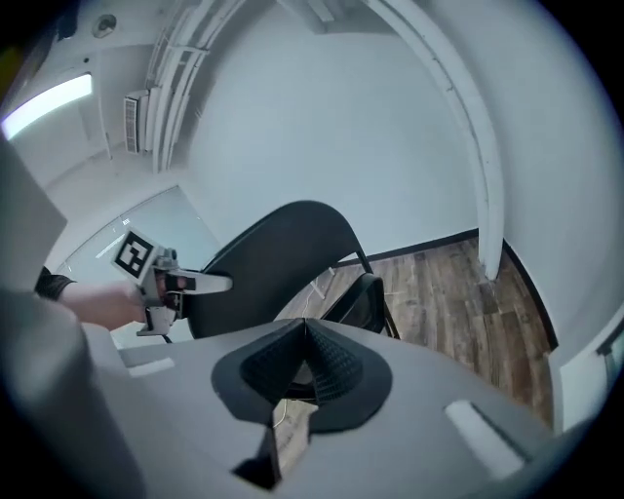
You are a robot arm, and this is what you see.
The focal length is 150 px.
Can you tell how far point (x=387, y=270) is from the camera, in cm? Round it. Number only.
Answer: 131
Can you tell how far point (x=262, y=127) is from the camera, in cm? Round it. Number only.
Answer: 114
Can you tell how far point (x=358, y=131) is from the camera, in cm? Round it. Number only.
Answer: 90
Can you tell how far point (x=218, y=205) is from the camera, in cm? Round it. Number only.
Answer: 208
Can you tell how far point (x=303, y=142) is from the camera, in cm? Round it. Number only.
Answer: 112
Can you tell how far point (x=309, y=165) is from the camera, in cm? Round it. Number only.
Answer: 122
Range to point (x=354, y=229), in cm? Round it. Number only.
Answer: 143
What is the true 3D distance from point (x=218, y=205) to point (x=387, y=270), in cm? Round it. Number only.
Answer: 249
